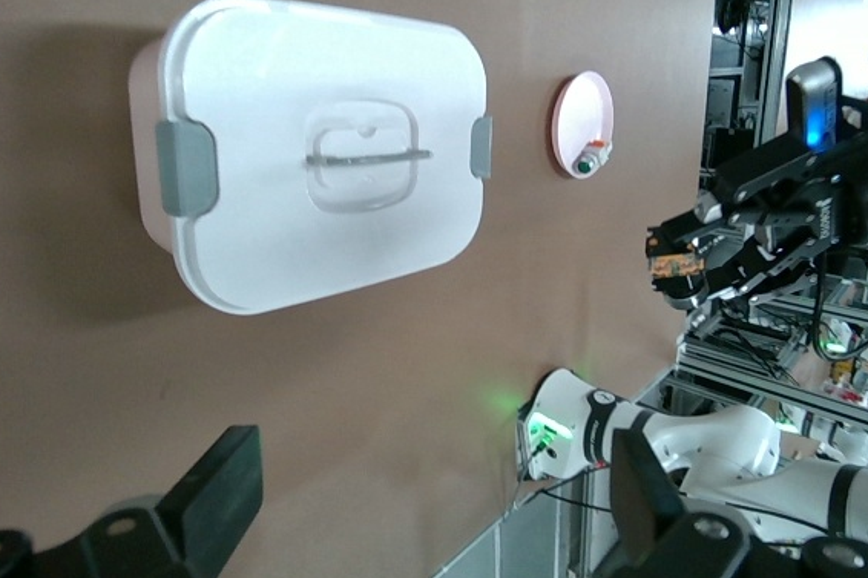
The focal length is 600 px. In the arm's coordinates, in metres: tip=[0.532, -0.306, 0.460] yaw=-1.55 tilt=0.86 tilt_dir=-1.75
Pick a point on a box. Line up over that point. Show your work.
Box: pixel (322, 155)
Spot straight below the gripper: (18, 232)
Offset right in the image ≈ 0.181 m
Offset up in the image ≈ 0.052 m
Image right, in the arm's axes = (cos(yaw), sin(yaw)) = (cos(-1.55), sin(-1.55)) = (0.021, -1.000)
Image up, in the arm's axes = (-sin(yaw), cos(yaw)) = (1.000, 0.021)
Move = offset right · image right + offset up · image up = 0.181 · (0.021, -1.000) + 0.052 · (1.000, 0.021) = (0.056, -0.180) m
Target = tip + move = (0.532, -0.306) + (0.056, -0.180) = (0.588, -0.486) m
Distance to move = √(0.056² + (-0.180)²) = 0.189 m
Lined up before moving (within 0.02 m)? 0.189 ≥ 0.02, so no
